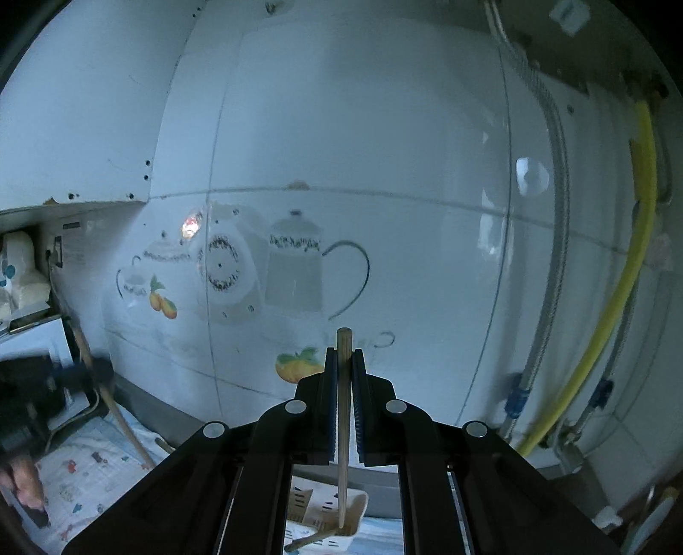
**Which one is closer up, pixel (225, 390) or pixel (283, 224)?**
pixel (283, 224)

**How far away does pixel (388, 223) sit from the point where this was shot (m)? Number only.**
0.241

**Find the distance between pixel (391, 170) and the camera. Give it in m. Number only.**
0.229

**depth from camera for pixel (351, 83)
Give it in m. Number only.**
0.212

